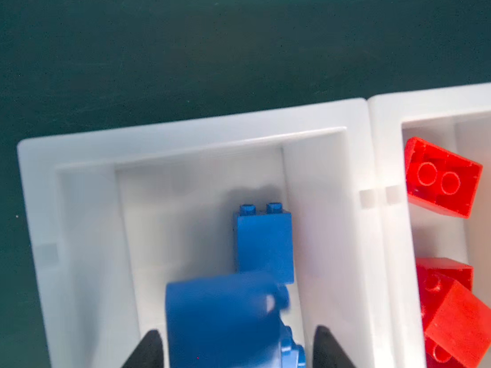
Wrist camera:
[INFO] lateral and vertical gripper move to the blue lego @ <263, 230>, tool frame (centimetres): 1.7 to the right, then 2.2 down
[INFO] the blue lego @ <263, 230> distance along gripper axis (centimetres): 7.2
